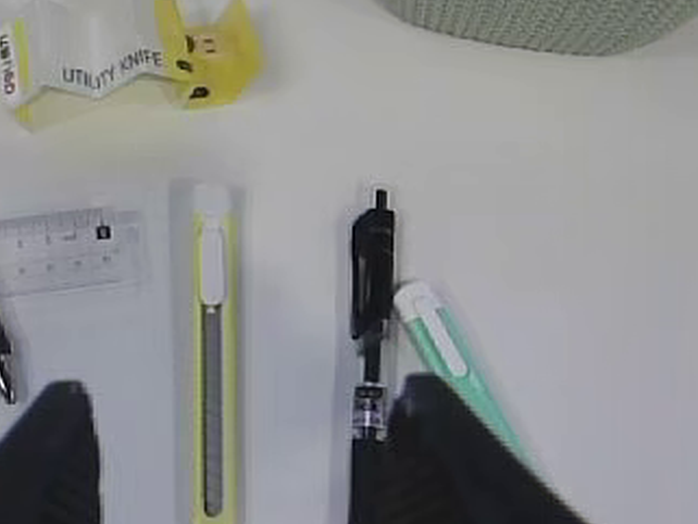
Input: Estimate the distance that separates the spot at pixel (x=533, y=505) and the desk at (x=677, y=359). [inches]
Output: about 12.6 inches
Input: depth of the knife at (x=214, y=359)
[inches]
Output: about 14.6 inches
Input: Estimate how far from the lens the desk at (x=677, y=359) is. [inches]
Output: about 15.5 inches
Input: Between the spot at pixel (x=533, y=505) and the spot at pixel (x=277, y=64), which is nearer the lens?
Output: the spot at pixel (x=533, y=505)
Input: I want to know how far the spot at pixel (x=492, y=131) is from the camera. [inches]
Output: about 16.6 inches
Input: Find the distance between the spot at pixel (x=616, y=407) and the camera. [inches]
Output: about 15.2 inches
